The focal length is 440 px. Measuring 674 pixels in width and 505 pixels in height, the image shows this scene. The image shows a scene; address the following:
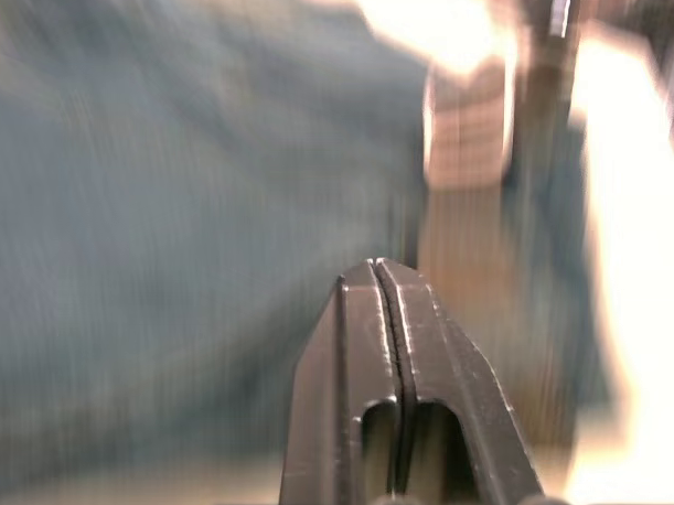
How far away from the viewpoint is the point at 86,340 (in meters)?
0.104

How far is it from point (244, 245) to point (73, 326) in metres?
0.052

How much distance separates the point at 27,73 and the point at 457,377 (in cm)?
21.7

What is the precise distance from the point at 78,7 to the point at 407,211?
19.5 centimetres

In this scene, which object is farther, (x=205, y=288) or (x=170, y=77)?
(x=170, y=77)

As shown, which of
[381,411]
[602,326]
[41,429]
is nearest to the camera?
[381,411]

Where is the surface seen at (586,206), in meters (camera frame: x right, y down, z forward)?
(0.097, -0.018, 0.168)

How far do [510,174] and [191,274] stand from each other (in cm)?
12.6

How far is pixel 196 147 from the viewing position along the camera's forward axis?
0.192 metres

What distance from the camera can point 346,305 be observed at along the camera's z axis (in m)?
0.070

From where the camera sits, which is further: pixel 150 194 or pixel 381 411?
pixel 150 194

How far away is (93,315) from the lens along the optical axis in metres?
0.108

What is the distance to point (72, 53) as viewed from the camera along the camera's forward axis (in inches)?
7.91

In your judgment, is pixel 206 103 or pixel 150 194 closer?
pixel 150 194

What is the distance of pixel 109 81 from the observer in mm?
200

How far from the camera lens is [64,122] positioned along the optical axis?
0.548ft

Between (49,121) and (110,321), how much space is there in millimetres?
103

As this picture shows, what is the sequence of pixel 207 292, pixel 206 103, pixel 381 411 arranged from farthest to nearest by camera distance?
pixel 206 103 → pixel 207 292 → pixel 381 411

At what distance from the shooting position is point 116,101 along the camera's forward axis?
19.3 centimetres

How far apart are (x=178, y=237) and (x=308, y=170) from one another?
2.43 inches

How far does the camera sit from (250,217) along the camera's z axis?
0.152m

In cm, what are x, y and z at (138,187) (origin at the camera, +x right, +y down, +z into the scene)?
(-6.9, -2.2, 15.1)

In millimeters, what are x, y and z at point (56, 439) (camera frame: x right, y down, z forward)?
(-62, 41, 96)
